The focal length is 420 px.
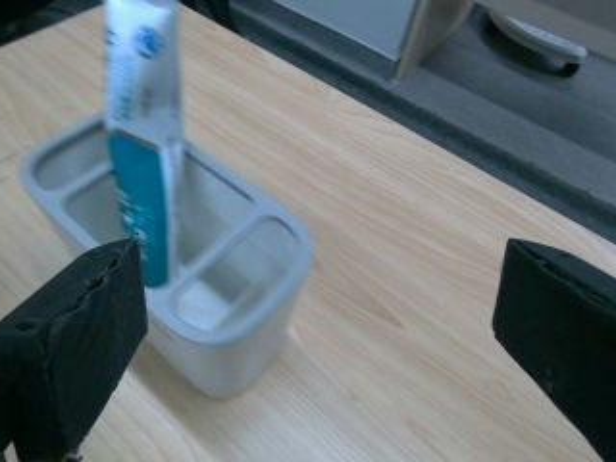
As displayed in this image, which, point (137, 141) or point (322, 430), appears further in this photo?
point (322, 430)

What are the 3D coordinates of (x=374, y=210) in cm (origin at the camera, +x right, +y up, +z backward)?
(5.6, 1.7, -36.0)

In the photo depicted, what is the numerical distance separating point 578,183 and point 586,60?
723 mm

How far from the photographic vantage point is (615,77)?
1644 millimetres

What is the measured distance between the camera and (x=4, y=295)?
0.27 metres

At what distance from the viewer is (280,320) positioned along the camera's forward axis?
211mm

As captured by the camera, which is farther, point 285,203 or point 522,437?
point 285,203

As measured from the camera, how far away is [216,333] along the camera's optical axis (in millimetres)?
167

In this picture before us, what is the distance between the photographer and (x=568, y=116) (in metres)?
1.47

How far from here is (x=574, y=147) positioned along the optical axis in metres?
1.38

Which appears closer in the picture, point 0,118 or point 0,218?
point 0,218

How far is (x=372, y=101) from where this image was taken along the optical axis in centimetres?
139.8

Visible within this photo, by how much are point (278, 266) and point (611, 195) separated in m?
1.39

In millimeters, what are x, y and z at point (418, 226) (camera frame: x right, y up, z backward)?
(92, 4, -356)

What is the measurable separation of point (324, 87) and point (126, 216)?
303mm

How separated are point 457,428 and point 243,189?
200mm

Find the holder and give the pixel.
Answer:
(237, 322)

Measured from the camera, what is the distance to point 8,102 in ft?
1.25
